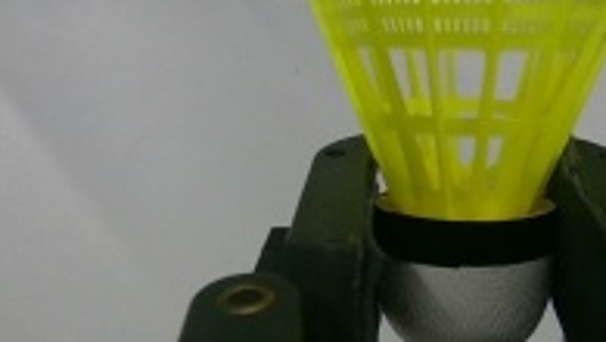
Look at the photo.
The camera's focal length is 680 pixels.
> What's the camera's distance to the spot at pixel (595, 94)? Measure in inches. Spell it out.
thirteen inches
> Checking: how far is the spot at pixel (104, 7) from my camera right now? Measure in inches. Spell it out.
thirteen inches
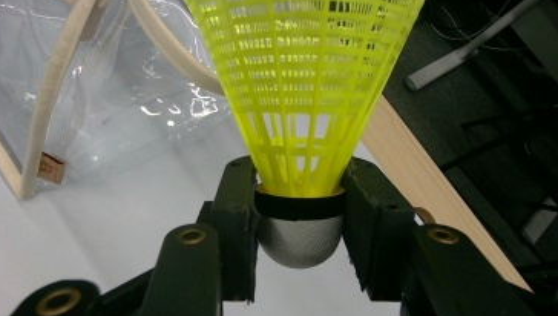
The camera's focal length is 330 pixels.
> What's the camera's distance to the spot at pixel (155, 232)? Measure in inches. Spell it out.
twelve inches
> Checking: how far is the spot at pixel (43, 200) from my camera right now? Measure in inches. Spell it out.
eleven inches
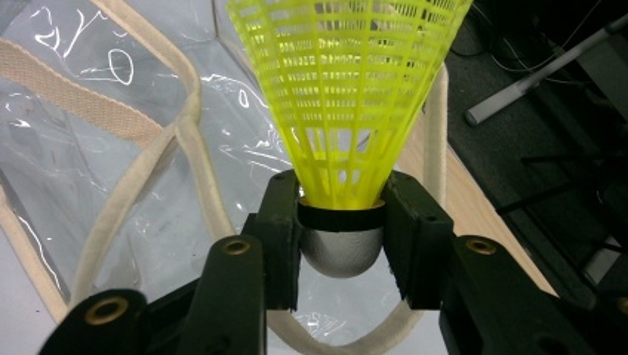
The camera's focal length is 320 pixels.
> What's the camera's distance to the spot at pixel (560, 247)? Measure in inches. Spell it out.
forty-eight inches
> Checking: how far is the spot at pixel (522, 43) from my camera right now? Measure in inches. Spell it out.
sixty-one inches
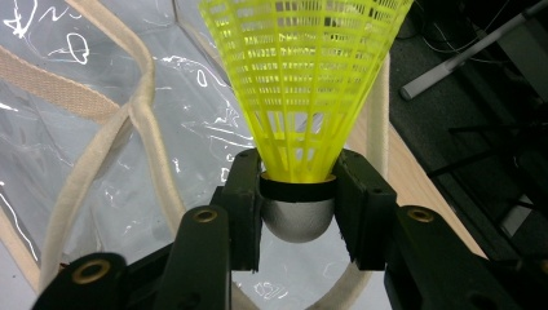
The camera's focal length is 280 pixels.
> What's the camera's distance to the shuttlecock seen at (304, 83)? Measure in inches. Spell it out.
three inches
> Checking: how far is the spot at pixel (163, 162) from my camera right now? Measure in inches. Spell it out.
four inches
